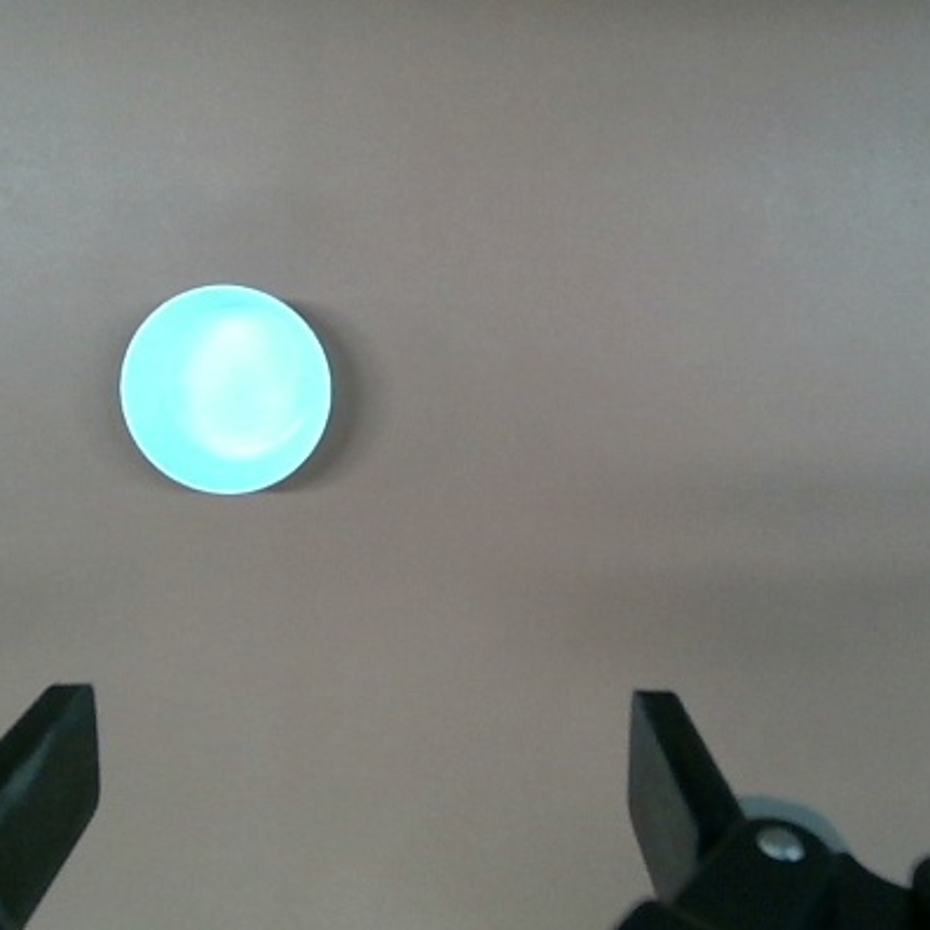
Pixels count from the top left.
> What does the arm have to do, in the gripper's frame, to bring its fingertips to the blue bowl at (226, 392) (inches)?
left: 4.3 in, up: 0.3 in, forward: 15.4 in
